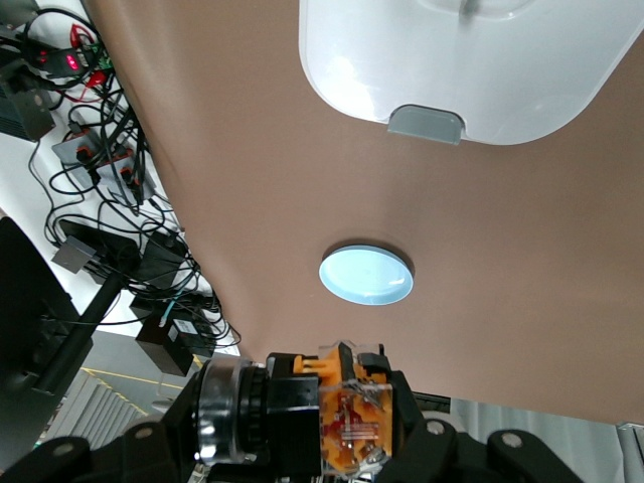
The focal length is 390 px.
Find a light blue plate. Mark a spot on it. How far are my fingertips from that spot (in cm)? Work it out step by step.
Where the fingertips would meet: pixel (298, 384), depth ≈ 16.4 cm
Light blue plate: pixel (363, 274), depth ≈ 77.2 cm
Forward = object depth − fingertip depth = 77.2 − 16.4 = 60.8 cm
Right of the fingertips ≈ 8.9 cm
Down from the fingertips ≈ 0.2 cm
Distance = √(forward² + right² + down²) = √(60.8² + 8.9² + 0.2²) = 61.4 cm
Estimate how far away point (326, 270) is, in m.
0.777
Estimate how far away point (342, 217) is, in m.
0.672
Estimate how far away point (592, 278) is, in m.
0.662
